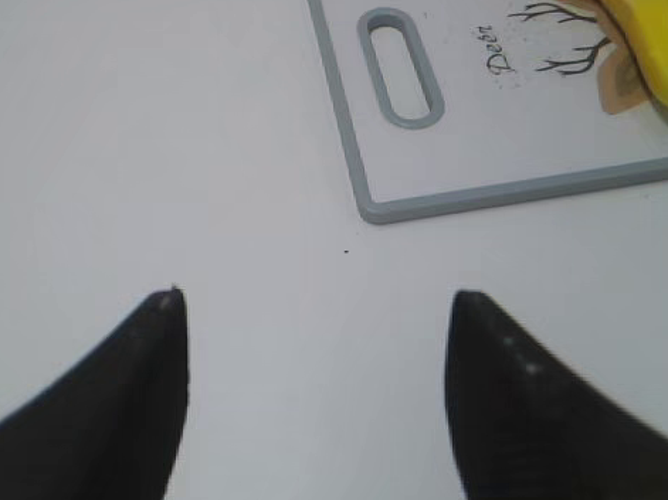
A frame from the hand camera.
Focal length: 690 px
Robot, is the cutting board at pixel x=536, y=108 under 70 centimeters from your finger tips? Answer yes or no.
Yes.
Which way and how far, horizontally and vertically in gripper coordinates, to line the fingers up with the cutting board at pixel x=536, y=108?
Right 14.0 centimeters; down 4.9 centimeters.
